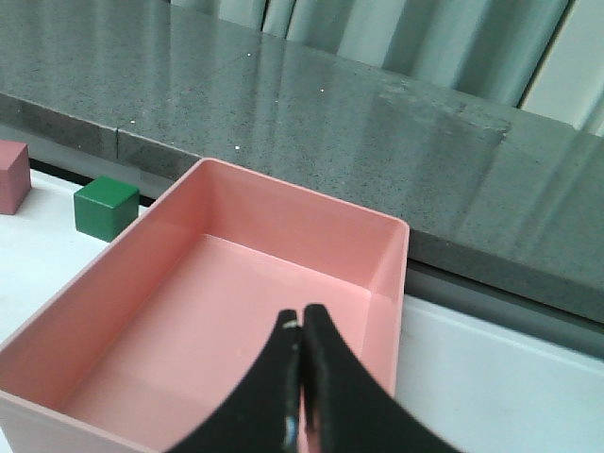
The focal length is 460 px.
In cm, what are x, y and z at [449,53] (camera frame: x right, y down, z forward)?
(32.4, -36.7, 104.6)

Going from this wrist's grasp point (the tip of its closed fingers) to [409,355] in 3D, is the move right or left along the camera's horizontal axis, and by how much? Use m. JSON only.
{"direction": "right", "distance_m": 0.106}

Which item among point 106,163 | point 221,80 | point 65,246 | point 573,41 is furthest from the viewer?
point 573,41

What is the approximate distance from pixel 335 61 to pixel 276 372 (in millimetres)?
994

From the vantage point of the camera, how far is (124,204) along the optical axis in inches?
20.07

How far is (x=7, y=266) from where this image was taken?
46.1cm

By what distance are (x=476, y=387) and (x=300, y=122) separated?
419 mm

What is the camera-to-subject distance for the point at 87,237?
0.519m

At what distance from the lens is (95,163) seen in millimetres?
567

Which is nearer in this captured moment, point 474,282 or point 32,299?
point 32,299

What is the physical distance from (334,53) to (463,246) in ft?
2.455

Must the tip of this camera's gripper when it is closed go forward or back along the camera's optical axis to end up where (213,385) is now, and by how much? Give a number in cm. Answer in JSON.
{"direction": "forward", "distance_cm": 27.2}

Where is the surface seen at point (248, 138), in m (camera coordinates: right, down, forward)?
(-0.074, -0.101, 0.596)

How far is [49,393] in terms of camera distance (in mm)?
330

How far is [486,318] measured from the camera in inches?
21.42

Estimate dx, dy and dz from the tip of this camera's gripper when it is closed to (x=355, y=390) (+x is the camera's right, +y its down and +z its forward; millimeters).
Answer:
(8, -3, -40)

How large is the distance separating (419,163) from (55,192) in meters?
0.476

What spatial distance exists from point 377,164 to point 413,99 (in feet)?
1.142

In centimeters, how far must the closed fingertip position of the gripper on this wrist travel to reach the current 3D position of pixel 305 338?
2.2

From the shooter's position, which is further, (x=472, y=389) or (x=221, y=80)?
(x=221, y=80)

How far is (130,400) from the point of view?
1.192 ft

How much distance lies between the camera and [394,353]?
34.1 centimetres

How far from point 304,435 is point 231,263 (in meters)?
0.431

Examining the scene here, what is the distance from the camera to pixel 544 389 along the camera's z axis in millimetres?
478

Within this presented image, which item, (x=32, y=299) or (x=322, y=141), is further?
(x=322, y=141)

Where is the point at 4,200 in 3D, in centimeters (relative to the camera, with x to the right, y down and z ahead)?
(-32.9, -1.8, 50.9)

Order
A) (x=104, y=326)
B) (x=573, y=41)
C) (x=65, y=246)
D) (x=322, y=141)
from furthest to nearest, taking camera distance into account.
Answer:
(x=573, y=41) > (x=322, y=141) > (x=65, y=246) > (x=104, y=326)
